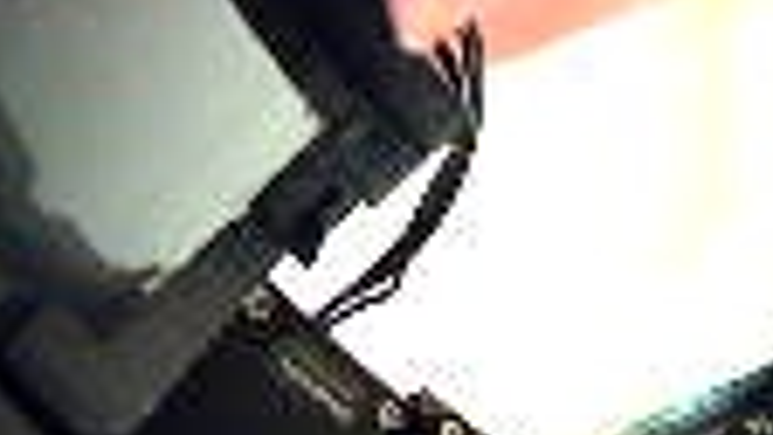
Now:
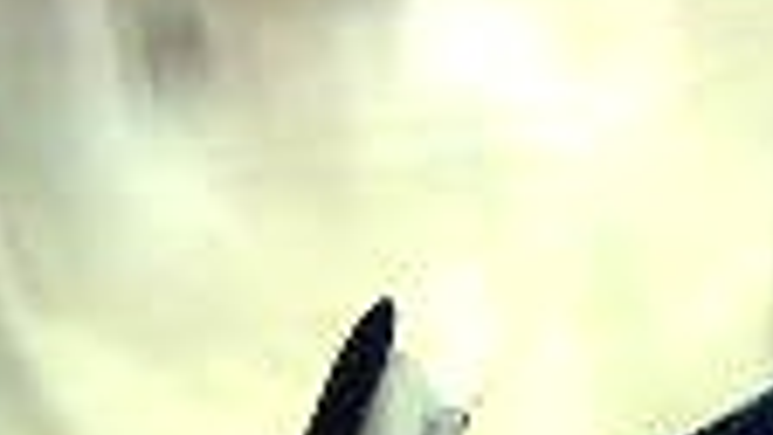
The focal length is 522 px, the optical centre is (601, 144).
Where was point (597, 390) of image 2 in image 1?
[654, 325]
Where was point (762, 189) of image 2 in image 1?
out of view
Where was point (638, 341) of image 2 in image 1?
[690, 283]
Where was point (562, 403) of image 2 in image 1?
[623, 336]
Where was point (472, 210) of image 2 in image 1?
[523, 177]
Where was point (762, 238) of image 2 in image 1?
out of view
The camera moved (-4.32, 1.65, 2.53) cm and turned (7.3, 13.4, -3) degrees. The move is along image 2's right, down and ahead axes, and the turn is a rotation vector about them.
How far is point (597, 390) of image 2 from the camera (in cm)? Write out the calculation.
In image 1: (654, 325)
Lens distortion: too large to triangulate
Depth ≈ 27.0 cm
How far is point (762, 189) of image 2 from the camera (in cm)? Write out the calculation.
In image 1: out of view, so can't triangulate
Depth ≈ 28.8 cm
